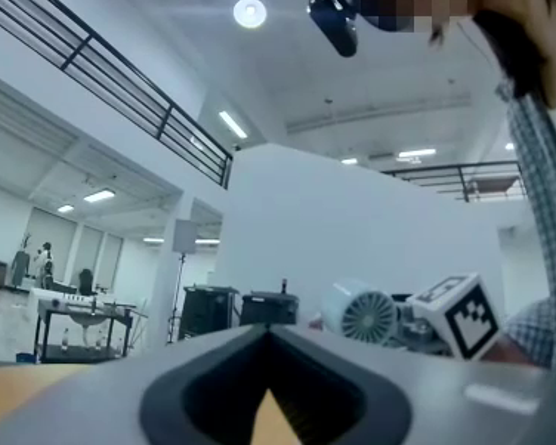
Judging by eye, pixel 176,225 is two hundred eleven centimetres from the camera.
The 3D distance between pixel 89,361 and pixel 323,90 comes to five hundred sixty centimetres.
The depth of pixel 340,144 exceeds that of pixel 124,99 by three hundred eighty-two centimetres.
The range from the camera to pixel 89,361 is one hundred forty centimetres.
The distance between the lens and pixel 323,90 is four hundred twenty-eight centimetres.
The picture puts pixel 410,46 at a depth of three hundred three centimetres.
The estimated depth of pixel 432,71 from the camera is three hundred thirty-eight centimetres.
